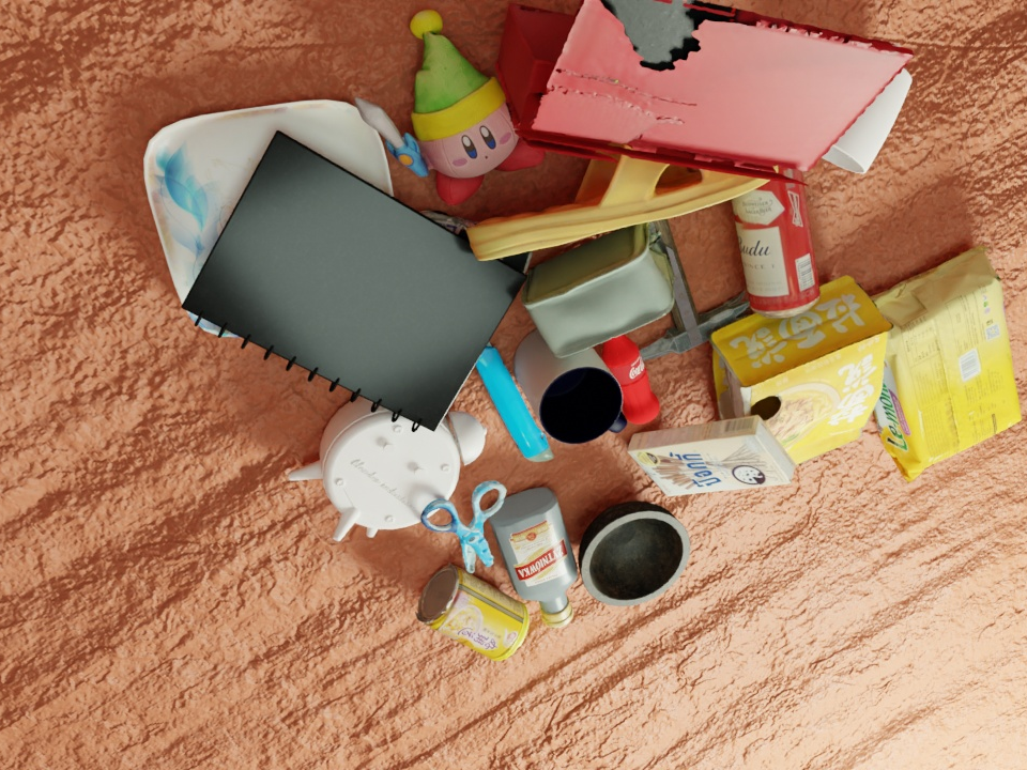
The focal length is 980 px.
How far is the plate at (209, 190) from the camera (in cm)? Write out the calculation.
Opposite edges: (160, 242), (377, 134)
Physical span across the view ~ 20.0 cm
Span in the image = sqrt((377 - 160)**2 + (242 - 134)**2) = 242 px
Distance = focal length * physical span / span in the image = 980 * 20.0 / 242 = 81.0 cm
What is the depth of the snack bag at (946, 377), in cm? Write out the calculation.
Opposite edges: (982, 248), (908, 479)
Physical span across the view ~ 26.2 cm
Span in the image = sqrt((982 - 908)**2 + (479 - 248)**2) = 243 px
Distance = focal length * physical span / span in the image = 980 * 26.2 / 243 = 105.7 cm
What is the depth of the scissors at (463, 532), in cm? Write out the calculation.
Opposite edges: (489, 480), (489, 566)
Physical span across the view ~ 8.4 cm
Span in the image = 566 - 480 = 86 px
Distance = focal length * physical span / span in the image = 980 * 8.4 / 86 = 95.7 cm
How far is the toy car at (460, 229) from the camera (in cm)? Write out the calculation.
Opposite edges: (421, 211), (528, 270)
Physical span across the view ~ 10.7 cm
Span in the image = sqrt((528 - 421)**2 + (270 - 211)**2) = 122 px
Distance = focal length * physical span / span in the image = 980 * 10.7 / 122 = 86.0 cm
